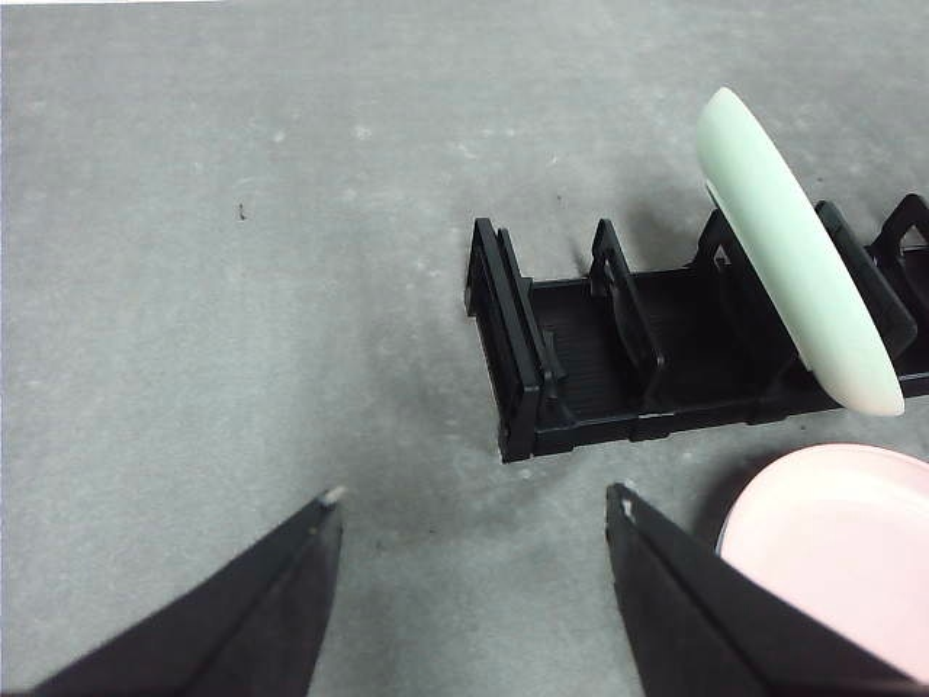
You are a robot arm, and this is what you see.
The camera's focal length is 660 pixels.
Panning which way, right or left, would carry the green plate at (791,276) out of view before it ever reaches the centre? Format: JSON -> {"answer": "left"}
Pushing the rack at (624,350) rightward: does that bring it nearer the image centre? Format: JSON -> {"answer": "no"}
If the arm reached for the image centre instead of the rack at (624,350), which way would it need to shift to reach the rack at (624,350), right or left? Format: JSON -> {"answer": "right"}
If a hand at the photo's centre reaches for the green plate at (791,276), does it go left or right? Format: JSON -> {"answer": "right"}
